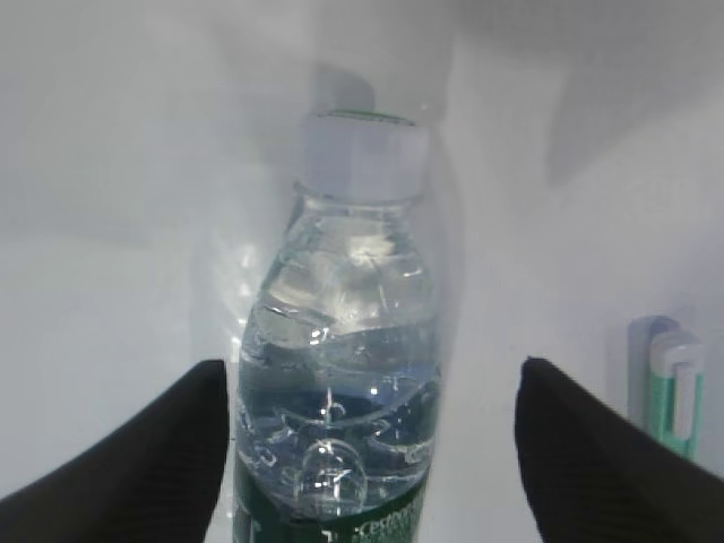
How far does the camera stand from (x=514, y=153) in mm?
167

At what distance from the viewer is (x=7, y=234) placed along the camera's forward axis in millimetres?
183

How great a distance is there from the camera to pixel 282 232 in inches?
7.04

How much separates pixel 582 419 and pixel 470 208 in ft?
0.301

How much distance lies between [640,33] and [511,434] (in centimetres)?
13.9

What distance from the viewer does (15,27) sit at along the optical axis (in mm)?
159

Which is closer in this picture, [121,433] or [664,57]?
[121,433]

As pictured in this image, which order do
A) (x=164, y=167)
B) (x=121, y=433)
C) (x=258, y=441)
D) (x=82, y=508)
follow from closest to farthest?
1. (x=82, y=508)
2. (x=121, y=433)
3. (x=258, y=441)
4. (x=164, y=167)

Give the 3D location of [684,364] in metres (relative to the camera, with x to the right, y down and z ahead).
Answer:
(0.104, 0.036, 0.181)

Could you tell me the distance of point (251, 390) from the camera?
5.80 inches

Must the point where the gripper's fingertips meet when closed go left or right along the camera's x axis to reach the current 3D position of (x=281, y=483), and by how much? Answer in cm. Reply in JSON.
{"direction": "left", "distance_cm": 2.4}

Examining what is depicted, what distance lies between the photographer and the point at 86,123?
0.552 ft

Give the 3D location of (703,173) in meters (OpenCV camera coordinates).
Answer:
(0.101, -0.023, 0.167)

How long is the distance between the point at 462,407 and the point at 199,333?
9.7cm

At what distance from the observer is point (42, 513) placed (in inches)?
2.61

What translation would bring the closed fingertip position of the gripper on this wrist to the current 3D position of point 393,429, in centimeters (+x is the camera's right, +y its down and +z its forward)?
(0.6, 1.5, 2.6)

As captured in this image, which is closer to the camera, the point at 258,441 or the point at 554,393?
the point at 554,393

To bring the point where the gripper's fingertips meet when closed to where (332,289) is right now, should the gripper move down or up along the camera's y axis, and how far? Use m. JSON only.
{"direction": "up", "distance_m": 0.022}

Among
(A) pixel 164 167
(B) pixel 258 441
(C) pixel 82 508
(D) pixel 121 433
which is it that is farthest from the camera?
(A) pixel 164 167

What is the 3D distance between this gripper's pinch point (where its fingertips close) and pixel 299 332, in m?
0.030

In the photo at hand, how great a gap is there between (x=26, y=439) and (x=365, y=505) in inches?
5.76

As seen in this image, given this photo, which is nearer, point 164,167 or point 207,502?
point 207,502

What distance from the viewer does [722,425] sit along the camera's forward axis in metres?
0.201

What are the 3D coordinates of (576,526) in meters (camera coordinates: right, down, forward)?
(0.035, 0.044, 0.091)

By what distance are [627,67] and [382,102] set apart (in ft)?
0.226

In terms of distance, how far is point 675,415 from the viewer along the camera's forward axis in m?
0.186

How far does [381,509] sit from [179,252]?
100 millimetres
